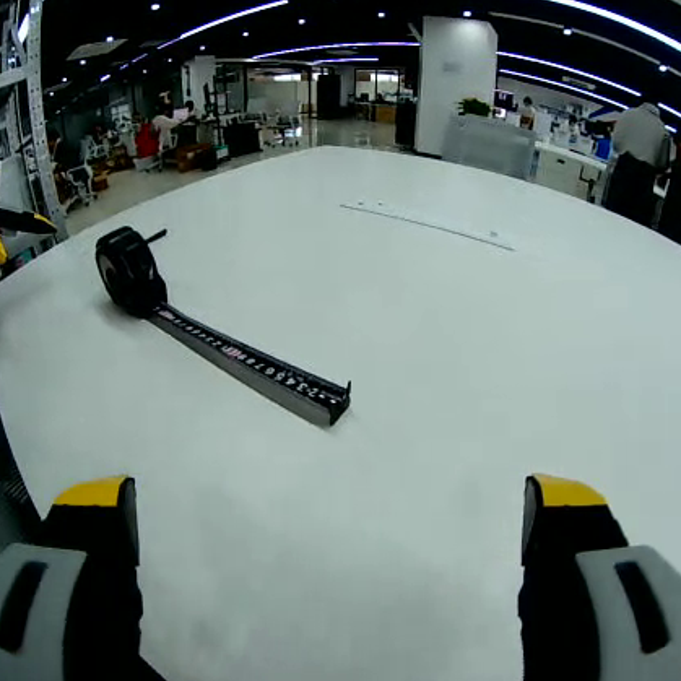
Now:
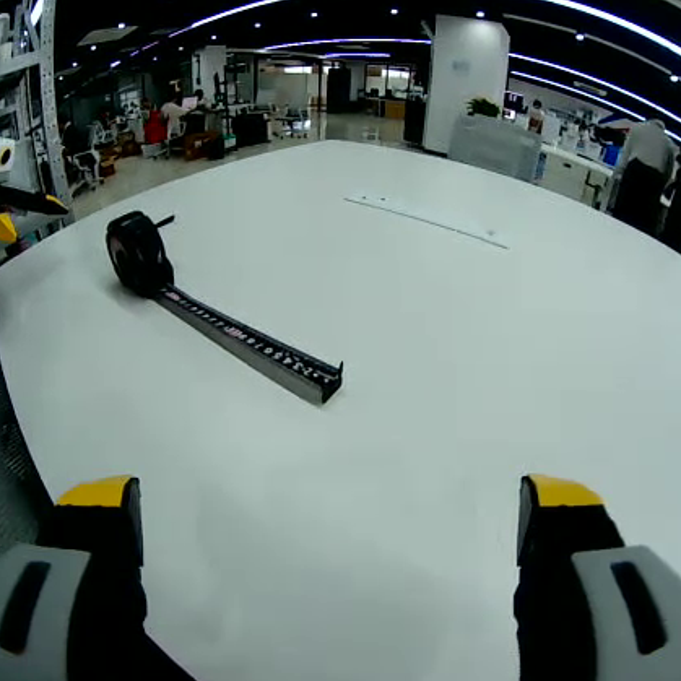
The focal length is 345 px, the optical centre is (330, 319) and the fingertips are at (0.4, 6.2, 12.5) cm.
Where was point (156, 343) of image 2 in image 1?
[152, 365]
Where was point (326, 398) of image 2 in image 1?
[333, 420]
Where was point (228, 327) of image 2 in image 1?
[226, 347]
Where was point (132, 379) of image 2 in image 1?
[127, 405]
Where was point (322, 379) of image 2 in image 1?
[329, 400]
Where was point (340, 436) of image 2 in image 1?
[347, 456]
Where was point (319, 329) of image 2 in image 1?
[322, 344]
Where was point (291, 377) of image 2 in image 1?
[296, 399]
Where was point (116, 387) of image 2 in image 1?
[110, 414]
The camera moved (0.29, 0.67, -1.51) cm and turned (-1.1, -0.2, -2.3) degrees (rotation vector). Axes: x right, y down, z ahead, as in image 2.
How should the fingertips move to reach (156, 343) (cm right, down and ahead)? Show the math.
In image 1: (152, 365)
Lens distortion: too large to triangulate
Depth ~ 28.3 cm
Right of the camera ~ -15.6 cm
Down from the camera ~ 2.2 cm
From the fingertips = (right, down, depth) - fingertips = (-15.6, 2.2, 28.3) - (0.4, 6.2, 12.5) = (-16.0, -4.0, 15.8) cm
Between the fingers? no
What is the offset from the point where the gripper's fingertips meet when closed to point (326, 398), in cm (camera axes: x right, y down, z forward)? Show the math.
In image 1: (333, 420)
Lens distortion: too large to triangulate
Depth ~ 24.0 cm
Right of the camera = (x - centre x) * depth / focal length = (326 - 330) * 24.0 / 345 = -0.3 cm
Down from the camera = (y - centre y) * depth / focal length = (398 - 319) * 24.0 / 345 = 5.5 cm
From the fingertips = (right, down, depth) - fingertips = (-0.3, 5.5, 24.0) - (0.4, 6.2, 12.5) = (-0.7, -0.7, 11.5) cm
Between the fingers? no
